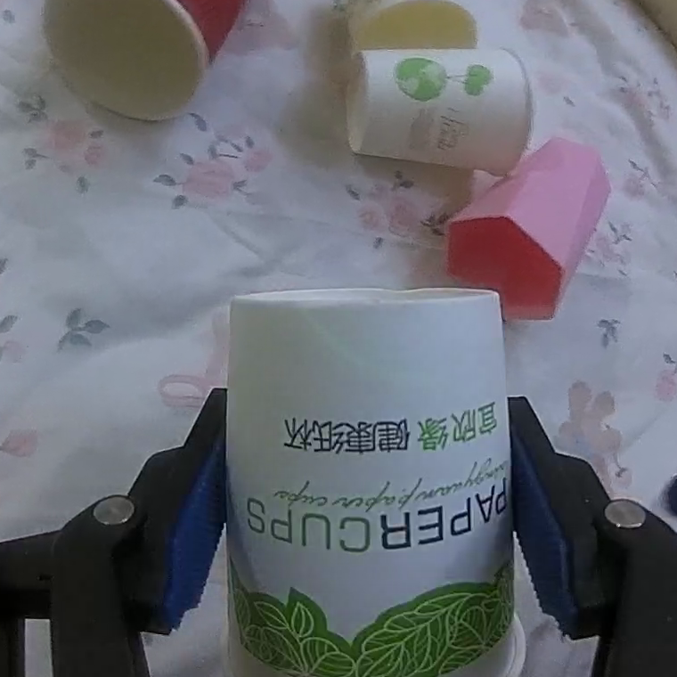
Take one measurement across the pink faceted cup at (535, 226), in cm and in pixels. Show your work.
Actual size ≈ 5.8 cm
Edges: (475, 197), (583, 250)
Apparent size = √((583 − 475)² + (250 − 197)²) = 120 px
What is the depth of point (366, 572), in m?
0.078
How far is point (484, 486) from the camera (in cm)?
8.6
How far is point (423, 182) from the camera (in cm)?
29.3
